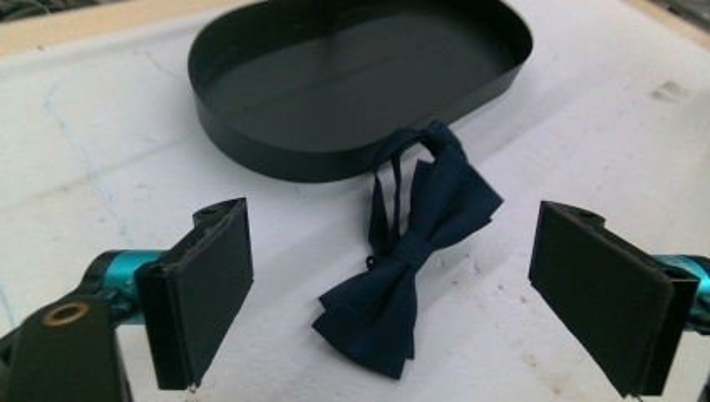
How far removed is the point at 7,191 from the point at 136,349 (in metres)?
0.116

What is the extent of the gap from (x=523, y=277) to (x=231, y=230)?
184 millimetres

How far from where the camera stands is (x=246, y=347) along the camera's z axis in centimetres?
16.9

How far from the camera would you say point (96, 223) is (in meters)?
0.189

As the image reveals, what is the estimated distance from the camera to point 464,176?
201mm

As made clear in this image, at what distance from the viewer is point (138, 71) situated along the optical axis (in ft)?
0.834

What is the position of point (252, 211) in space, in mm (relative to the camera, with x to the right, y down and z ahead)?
(-59, 6, 208)

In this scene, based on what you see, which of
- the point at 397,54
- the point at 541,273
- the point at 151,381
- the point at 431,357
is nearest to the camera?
the point at 541,273

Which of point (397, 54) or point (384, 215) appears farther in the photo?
point (397, 54)

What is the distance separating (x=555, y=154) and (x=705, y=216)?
4.62 inches

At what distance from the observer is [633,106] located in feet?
1.101

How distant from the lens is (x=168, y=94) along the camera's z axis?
247 mm

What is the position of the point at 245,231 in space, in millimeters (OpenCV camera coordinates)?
(-29, 8, 97)

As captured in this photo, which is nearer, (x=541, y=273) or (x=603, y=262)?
(x=603, y=262)

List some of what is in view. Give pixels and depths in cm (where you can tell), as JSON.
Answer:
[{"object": "tray", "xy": [352, 82], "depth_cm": 28.5}, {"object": "bow tie", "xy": [409, 268]}]

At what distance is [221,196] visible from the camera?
21.0 centimetres

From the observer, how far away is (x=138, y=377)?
155 mm

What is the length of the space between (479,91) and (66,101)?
0.910 feet
